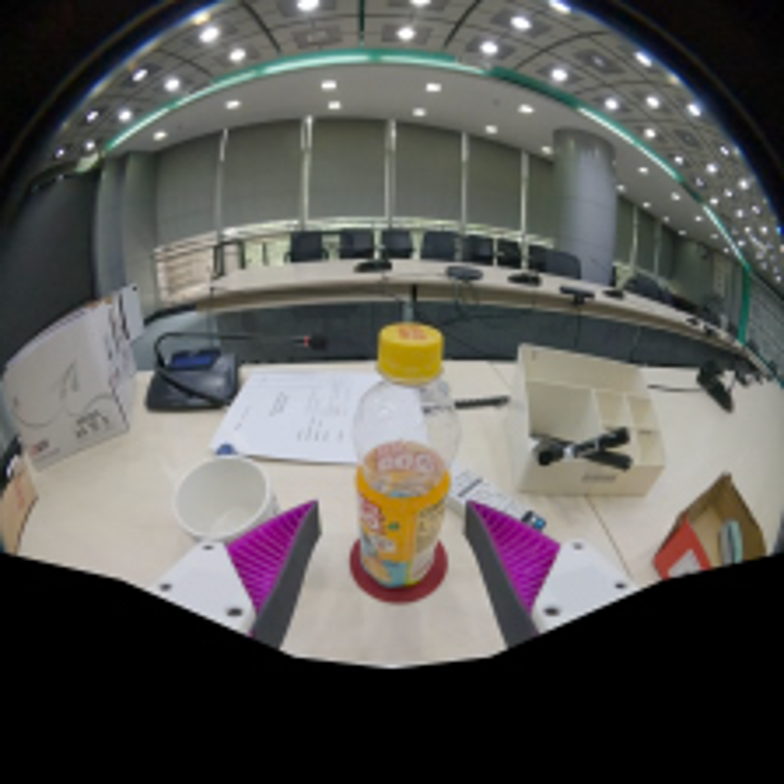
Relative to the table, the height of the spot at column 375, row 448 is 0.161 m.
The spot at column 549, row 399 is 0.073 m above the table.
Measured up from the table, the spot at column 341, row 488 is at 0.000 m.
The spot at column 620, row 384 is 0.090 m above the table.
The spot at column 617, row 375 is 0.103 m above the table.
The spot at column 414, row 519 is 0.116 m above the table.
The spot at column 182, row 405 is 0.016 m above the table.
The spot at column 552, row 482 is 0.022 m above the table.
